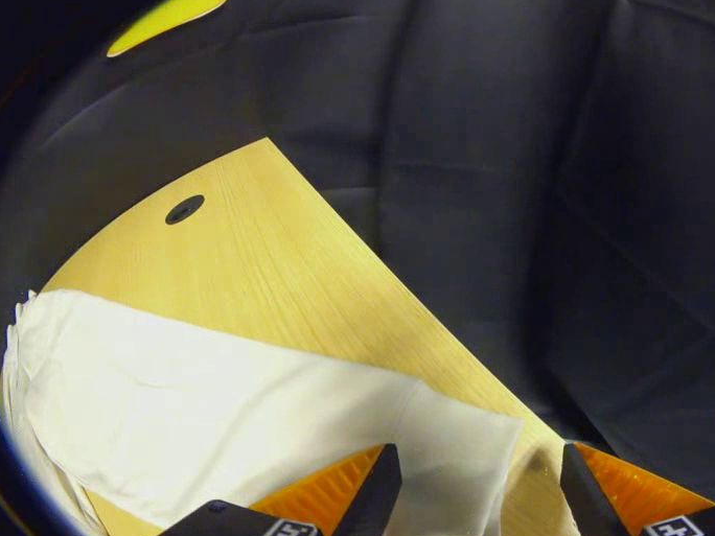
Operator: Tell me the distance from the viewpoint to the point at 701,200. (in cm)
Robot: The point at 701,200 sits about 19.6 cm away.
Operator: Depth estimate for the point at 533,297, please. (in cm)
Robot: Estimated at 50.2 cm.
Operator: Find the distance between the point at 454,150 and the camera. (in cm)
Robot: 45.9 cm from the camera.
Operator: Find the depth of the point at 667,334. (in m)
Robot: Depth: 0.269 m.
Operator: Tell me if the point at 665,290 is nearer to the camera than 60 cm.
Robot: yes
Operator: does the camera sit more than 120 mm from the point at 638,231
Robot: yes
